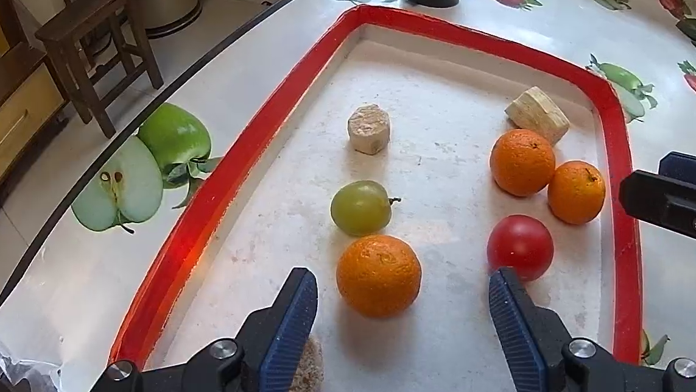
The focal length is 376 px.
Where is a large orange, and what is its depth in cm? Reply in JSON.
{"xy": [379, 275], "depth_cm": 14.1}
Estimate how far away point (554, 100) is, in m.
0.26
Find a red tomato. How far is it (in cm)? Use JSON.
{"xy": [520, 246], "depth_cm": 15.9}
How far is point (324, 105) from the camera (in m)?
0.23
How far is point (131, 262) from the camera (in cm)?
15.0
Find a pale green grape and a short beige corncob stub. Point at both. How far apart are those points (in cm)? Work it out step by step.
Pale green grape: pixel (361, 207), depth ~ 16.8 cm
Short beige corncob stub: pixel (370, 129), depth ~ 20.1 cm
Difference in the image plane ~ 4.0 cm
Depth difference = 20.1 - 16.8 = 3.3 cm
Distance = sqrt(difference in the image plane**2 + depth difference**2) = sqrt(4.0**2 + 3.3**2) = 5.2 cm
